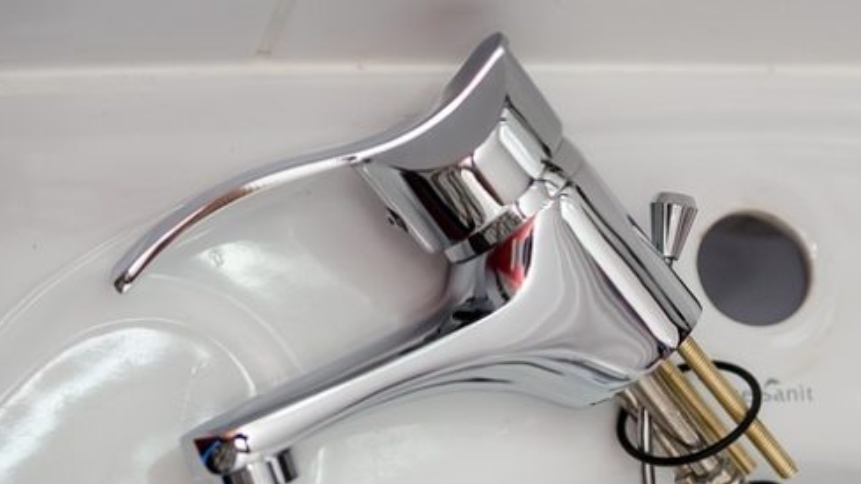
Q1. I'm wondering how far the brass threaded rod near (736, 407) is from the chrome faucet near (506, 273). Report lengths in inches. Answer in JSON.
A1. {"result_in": 3.5}

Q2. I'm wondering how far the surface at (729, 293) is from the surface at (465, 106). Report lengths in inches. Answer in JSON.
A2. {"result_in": 5.0}

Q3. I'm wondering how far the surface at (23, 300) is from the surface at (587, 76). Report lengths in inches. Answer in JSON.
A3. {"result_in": 7.5}

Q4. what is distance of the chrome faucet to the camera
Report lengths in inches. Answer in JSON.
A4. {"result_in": 17.9}

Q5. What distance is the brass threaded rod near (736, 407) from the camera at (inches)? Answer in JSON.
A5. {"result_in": 19.3}

